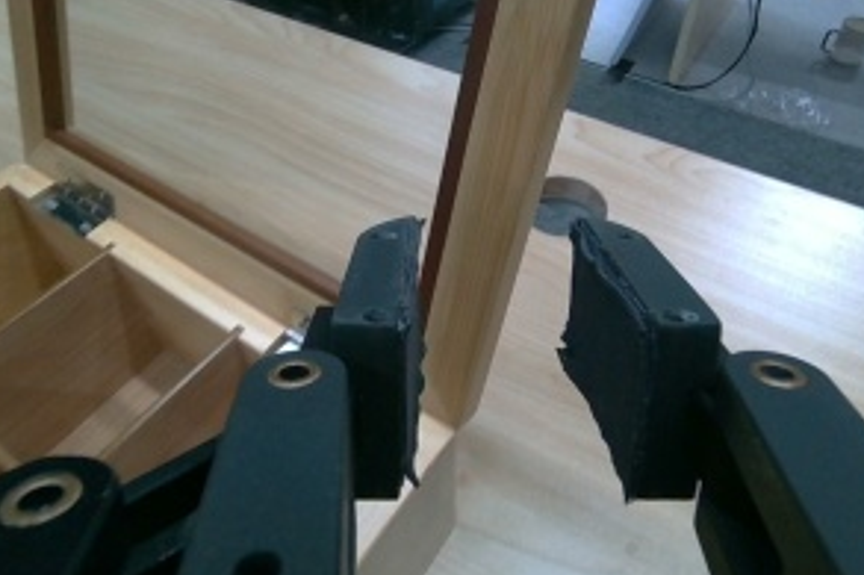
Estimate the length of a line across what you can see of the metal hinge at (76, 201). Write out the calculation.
True size ≈ 1.8 cm
Opposite edges: (62, 223), (88, 184)
Size in the image = √((88 − 62)² + (223 − 184)²) = 47 px
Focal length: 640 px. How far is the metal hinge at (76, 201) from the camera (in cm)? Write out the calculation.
Distance = focal length × true size ÷ size in the image = 640 × 1.8 ÷ 47 = 24.5 cm
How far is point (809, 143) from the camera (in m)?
1.453
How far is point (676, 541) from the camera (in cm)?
23.3
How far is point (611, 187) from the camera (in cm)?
37.1
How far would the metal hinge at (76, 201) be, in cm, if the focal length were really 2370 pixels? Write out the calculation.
Distance = focal length × true size ÷ size in the image = 2370 × 1.8 ÷ 47 = 90.8 cm
